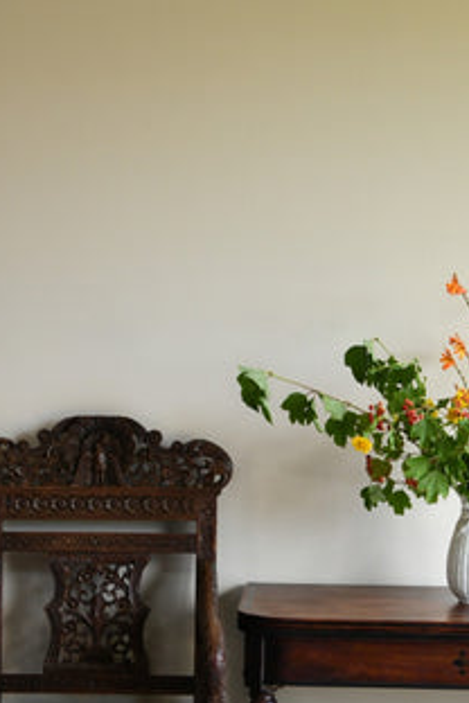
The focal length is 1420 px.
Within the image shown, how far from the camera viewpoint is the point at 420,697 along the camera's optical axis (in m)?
3.08

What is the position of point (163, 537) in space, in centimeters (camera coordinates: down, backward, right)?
(41, -308, -16)

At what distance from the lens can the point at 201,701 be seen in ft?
9.92

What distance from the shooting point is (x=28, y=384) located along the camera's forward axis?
3.19 m

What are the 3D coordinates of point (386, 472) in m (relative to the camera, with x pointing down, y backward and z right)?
(0.25, -2.87, 0.31)

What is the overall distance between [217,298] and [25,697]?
99 centimetres

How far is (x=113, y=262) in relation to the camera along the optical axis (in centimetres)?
319

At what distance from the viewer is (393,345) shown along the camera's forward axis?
10.3ft

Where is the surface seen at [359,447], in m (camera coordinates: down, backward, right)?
(0.19, -2.79, 0.25)

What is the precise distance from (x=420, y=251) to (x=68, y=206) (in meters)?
0.79

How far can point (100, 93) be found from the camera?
3.21 metres

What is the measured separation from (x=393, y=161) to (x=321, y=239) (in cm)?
23

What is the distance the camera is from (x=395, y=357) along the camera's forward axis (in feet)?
10.3

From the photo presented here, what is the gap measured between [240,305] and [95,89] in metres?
0.57

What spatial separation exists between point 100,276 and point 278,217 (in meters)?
0.42

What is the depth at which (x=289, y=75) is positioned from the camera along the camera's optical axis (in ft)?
10.4

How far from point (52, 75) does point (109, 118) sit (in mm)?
155

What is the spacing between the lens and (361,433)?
2895 millimetres
